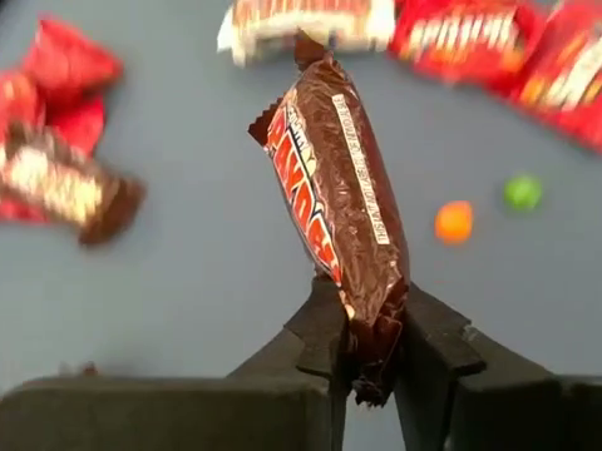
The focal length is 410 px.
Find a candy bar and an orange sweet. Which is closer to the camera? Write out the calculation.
Candy bar: pixel (314, 133), depth: about 9.8 cm
Orange sweet: pixel (455, 217), depth: about 16.9 cm
Comparison: 9.8 < 16.9
Closer to the camera: candy bar
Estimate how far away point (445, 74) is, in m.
0.205
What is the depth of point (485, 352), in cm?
6.5
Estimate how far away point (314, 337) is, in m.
0.071
